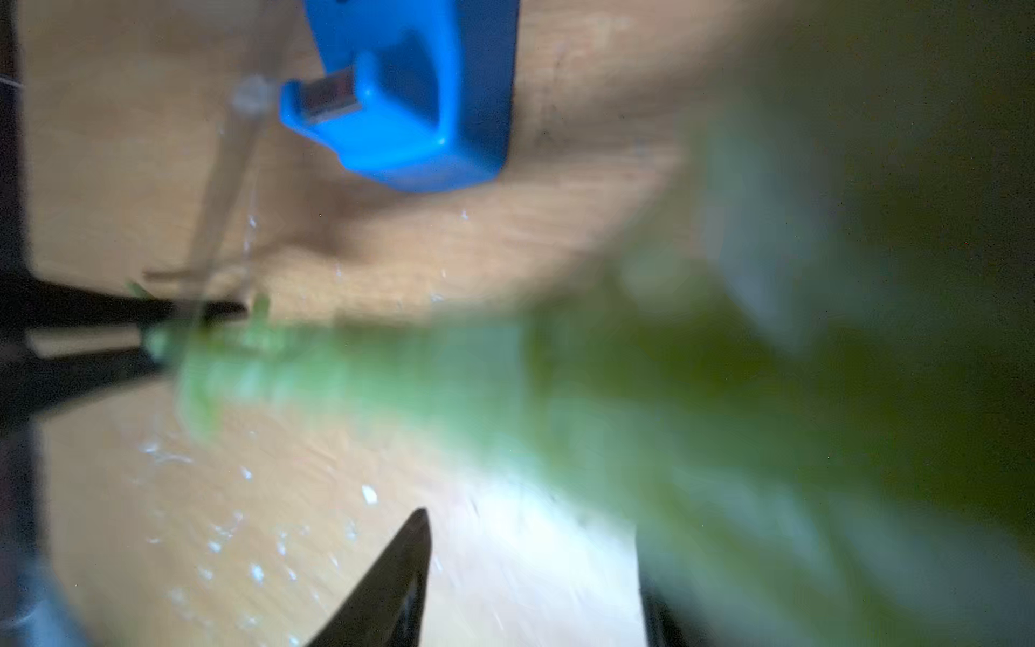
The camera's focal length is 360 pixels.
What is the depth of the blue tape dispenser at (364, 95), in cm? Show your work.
Actual size ≈ 6.1 cm
Edge pixels: (281, 95), (511, 95)
Size in the image = 511 − 281 = 230 px
Distance from the camera = focal length × actual size / size in the image = 360 × 6.1 / 230 = 9.5 cm
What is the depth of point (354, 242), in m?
0.150
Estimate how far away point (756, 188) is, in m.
0.084
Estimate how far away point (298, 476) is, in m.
0.178
